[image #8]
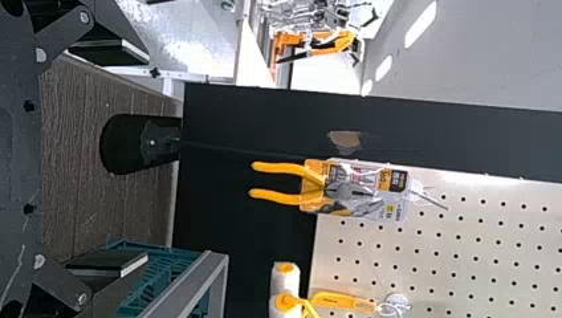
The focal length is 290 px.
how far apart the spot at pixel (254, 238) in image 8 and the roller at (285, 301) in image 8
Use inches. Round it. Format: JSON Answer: {"answer_in": 6}
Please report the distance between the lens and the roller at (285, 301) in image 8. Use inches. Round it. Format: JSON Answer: {"answer_in": 14}
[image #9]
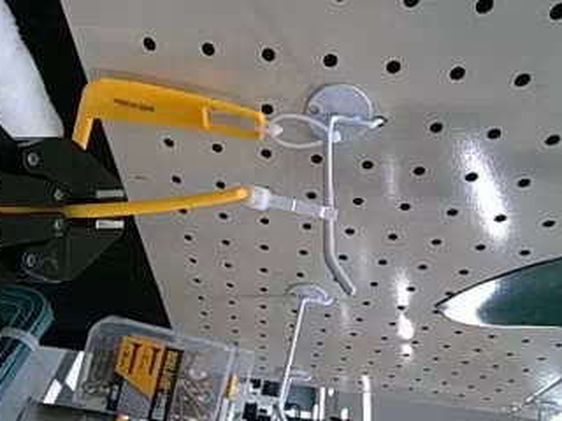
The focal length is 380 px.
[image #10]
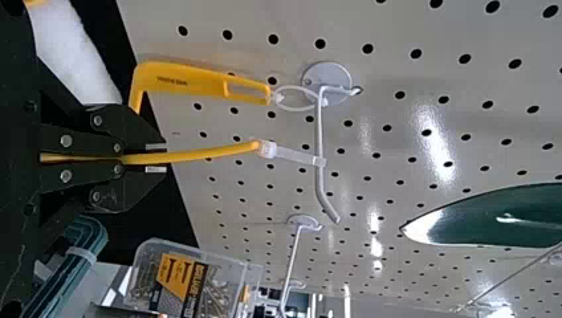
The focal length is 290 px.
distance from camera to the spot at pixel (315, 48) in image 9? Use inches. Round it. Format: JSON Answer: {"answer_in": 7}
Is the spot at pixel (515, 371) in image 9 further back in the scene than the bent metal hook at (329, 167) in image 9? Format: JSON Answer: {"answer": true}
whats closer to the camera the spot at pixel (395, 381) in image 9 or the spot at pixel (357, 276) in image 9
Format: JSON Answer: {"answer": "spot at pixel (357, 276) in image 9"}
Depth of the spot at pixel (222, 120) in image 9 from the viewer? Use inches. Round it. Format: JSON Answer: {"answer_in": 8}
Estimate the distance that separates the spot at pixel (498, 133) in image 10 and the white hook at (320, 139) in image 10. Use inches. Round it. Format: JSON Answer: {"answer_in": 6}
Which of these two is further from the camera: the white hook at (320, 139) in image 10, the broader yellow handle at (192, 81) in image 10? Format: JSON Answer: {"answer": "broader yellow handle"}
